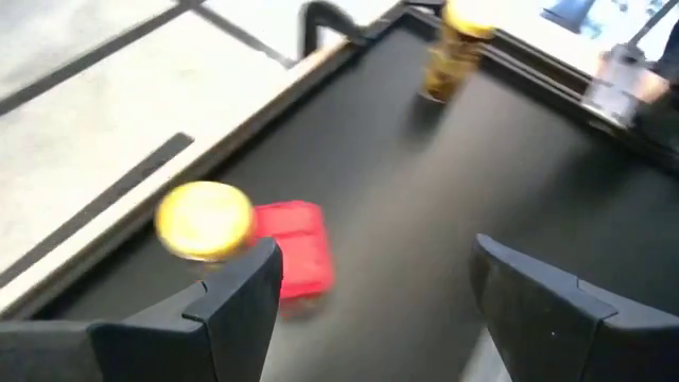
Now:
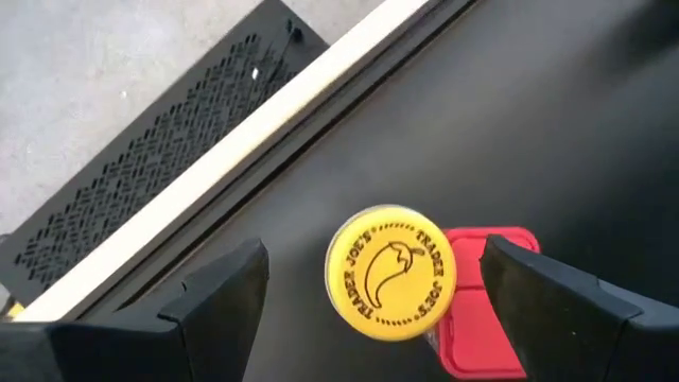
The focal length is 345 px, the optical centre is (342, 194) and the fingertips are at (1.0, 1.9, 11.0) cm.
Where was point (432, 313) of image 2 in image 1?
[239, 236]
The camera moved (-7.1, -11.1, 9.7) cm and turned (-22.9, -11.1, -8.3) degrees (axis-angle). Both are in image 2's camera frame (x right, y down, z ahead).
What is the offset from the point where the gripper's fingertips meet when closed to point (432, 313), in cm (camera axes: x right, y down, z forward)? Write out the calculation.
In image 1: (239, 236)
Lens distortion: small
Corrected for the turn = (239, 236) rotated by (22.9, 11.1, 8.3) degrees = (312, 86)
Parallax in y = 86 - 313 = -227 px
Pixels from centre = 86 - 194 = -108 px
Depth = (focal length * move down - pixels from centre * move ahead) / parallax = (345 * (-11.1) - (-108) * 9.7) / (-227) = (-3829.5 - (-1047.6)) / (-227) = -2781.9 / (-227) = 12.3 cm
Right of the camera = (x - centre x) * depth / focal length = (432 - 342) * 12.3 / 345 = 3.2 cm
Down from the camera = (y - centre y) * depth / focal length = (313 - 194) * 12.3 / 345 = 4.2 cm
From the fingertips = (right, down, depth) - fingertips = (3.2, 4.2, 12.3) - (1.0, 1.9, 11.0) = (2.2, 2.3, 1.3) cm
Between the fingers? no
